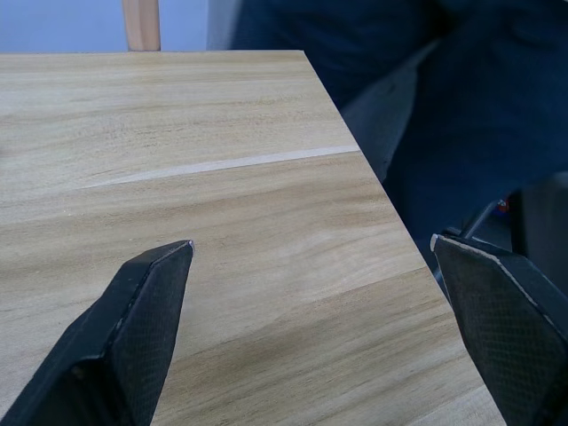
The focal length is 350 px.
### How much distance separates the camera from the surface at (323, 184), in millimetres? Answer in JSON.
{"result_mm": 195}

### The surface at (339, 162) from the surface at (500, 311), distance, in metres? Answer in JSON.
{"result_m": 0.147}

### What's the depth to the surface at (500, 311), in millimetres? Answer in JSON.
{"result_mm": 72}

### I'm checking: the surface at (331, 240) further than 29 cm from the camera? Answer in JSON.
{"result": false}

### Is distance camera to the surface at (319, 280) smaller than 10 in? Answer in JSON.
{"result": true}

